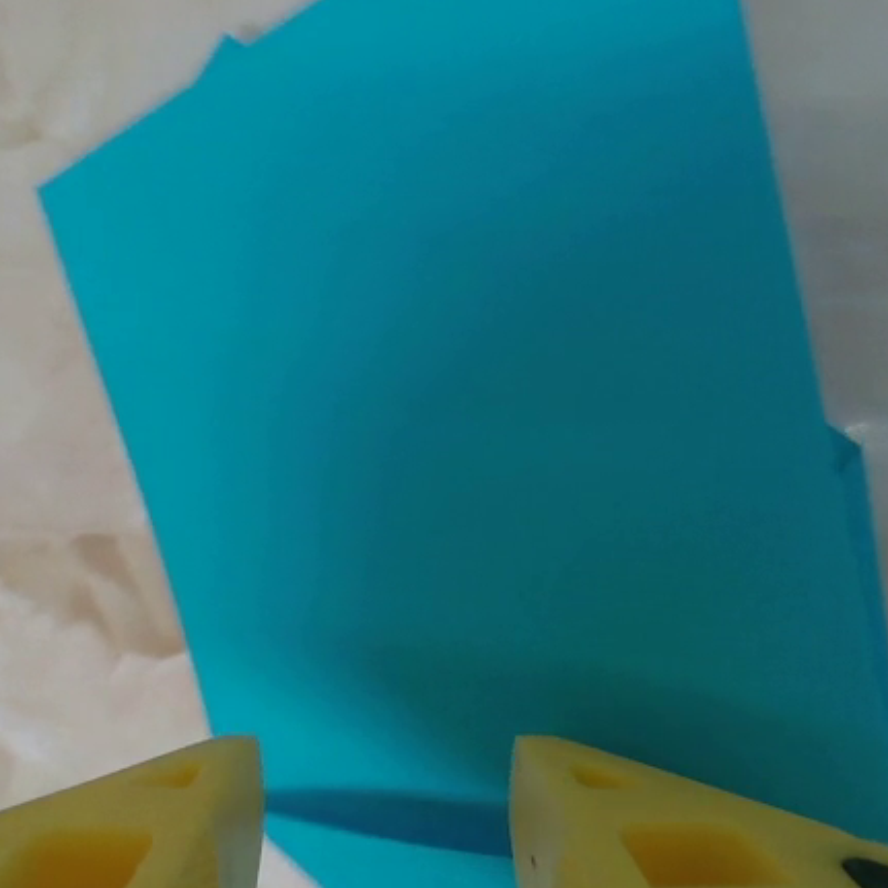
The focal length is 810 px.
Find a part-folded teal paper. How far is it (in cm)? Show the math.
Location: (435, 285)
Endpoints: (160, 535), (811, 363)
Size in pixels = sqrt((811 - 160)^2 + (535 - 363)^2) = 673 px
True size: about 9.5 cm
Distance = focal length * true size / size in pixels = 810 * 9.5 / 673 = 11.4 cm
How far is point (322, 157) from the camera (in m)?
0.112
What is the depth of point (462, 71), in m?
0.104
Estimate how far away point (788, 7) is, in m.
0.093
